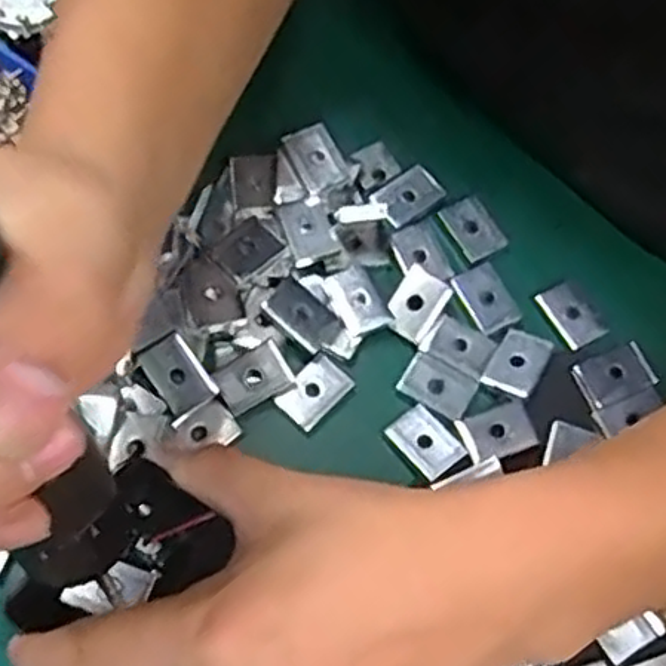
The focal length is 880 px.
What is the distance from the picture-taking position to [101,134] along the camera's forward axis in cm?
23.7

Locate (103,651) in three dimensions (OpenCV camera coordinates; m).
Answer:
(-0.065, 0.090, 0.242)

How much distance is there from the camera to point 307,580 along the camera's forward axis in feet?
0.784

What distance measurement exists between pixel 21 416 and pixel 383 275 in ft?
0.777

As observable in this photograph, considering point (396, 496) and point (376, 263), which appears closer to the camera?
point (396, 496)

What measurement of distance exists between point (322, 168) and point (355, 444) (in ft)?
0.376

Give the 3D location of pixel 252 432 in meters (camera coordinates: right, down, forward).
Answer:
(-0.031, 0.039, 0.339)

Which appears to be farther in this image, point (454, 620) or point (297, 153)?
point (297, 153)

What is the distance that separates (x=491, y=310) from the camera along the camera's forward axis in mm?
366

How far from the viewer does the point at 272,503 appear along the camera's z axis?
0.888 ft

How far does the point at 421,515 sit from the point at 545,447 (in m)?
0.100

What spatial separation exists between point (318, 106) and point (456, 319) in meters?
0.135

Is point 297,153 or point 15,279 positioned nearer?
point 15,279

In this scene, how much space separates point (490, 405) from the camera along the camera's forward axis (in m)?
0.348

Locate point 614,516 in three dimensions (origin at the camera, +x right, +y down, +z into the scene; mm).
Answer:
(81, 53, 252)

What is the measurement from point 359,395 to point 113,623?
13.9 cm

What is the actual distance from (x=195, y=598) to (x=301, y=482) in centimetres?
5.1

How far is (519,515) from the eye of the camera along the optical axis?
252 millimetres

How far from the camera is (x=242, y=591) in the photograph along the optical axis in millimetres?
238

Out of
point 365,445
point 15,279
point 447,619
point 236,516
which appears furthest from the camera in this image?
point 365,445

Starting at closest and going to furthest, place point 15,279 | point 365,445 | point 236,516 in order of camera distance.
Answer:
point 15,279 → point 236,516 → point 365,445

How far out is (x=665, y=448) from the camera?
0.277 meters

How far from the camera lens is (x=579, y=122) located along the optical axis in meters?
0.370
